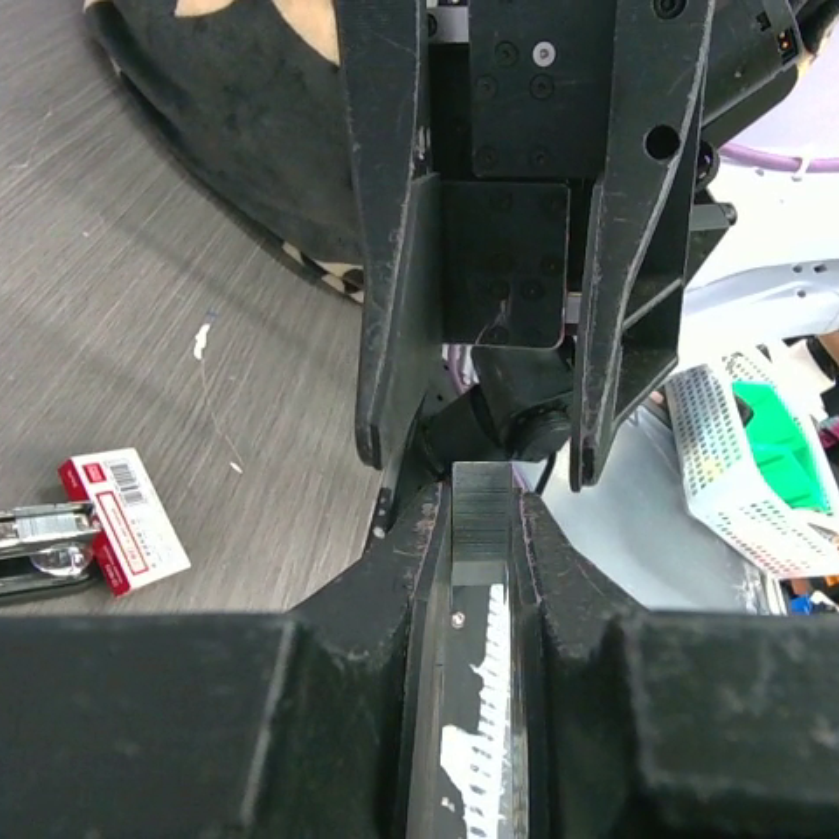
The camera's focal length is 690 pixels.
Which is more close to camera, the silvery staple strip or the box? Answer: Closer: the silvery staple strip
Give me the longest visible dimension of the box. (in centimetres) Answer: It measures roughly 6.8 centimeters.
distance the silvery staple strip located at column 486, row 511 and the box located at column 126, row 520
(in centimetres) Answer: Just about 24.6 centimeters.
